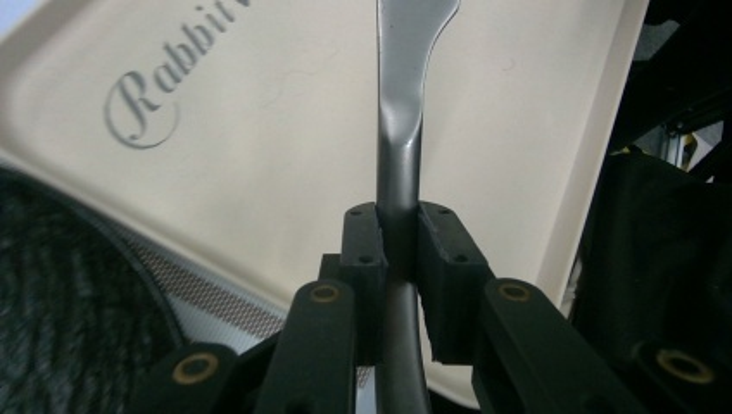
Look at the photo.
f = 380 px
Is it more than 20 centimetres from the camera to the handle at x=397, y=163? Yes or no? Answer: No
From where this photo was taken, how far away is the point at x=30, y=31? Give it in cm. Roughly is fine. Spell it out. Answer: Sixteen centimetres
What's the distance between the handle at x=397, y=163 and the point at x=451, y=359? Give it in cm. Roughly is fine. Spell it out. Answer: Six centimetres
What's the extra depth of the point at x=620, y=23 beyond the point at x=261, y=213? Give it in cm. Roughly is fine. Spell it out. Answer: Nine centimetres
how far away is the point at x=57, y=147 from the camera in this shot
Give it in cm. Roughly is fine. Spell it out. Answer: Fifteen centimetres
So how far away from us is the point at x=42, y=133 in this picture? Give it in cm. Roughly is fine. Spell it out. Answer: Fifteen centimetres
